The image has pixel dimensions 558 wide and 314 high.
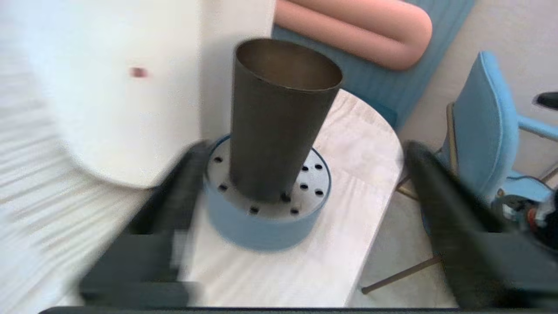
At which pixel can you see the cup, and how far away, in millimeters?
(279,121), 190 millimeters

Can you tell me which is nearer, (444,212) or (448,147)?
(444,212)

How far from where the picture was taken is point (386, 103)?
1199mm

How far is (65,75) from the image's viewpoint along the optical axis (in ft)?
0.718

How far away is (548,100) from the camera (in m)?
0.334

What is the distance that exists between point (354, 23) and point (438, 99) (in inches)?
18.55

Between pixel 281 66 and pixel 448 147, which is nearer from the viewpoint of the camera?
pixel 281 66

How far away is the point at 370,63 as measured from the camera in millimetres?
1128

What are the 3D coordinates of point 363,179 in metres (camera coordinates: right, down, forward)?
(0.114, 0.029, 0.378)

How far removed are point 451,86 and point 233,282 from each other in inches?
46.60

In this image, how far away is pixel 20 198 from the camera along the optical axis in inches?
10.93

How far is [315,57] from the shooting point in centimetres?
22.4

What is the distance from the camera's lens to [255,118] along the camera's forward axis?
7.65 inches

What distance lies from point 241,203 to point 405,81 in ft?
3.549

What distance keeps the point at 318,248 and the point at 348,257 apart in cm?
3.2

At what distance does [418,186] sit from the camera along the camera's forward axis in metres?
0.117

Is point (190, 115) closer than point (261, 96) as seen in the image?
No

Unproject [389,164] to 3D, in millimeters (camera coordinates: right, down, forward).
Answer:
(161, 10, 410)
